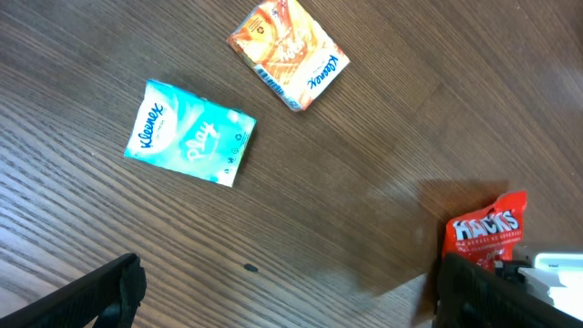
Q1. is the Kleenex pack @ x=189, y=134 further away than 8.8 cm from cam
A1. yes

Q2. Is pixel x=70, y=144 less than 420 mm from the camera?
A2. yes

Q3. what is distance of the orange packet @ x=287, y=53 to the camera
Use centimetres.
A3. 20.4 cm

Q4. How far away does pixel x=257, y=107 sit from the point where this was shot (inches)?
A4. 9.1 in

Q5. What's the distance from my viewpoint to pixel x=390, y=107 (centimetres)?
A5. 26.6 cm

